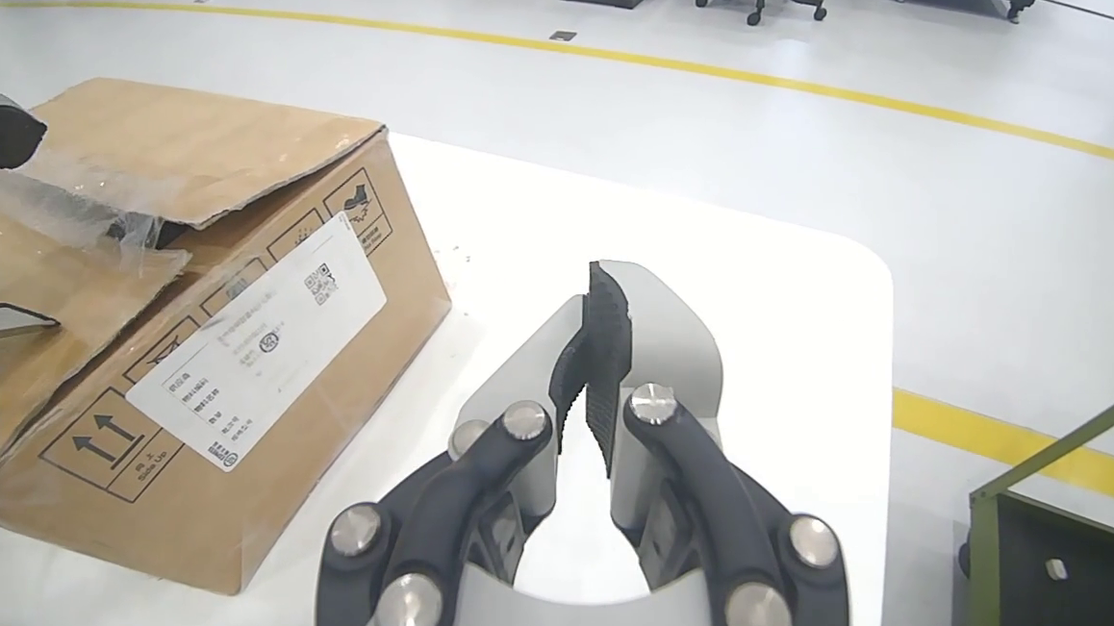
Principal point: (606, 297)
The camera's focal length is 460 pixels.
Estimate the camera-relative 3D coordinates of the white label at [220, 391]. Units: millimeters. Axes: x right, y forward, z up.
(-184, 219, -44)
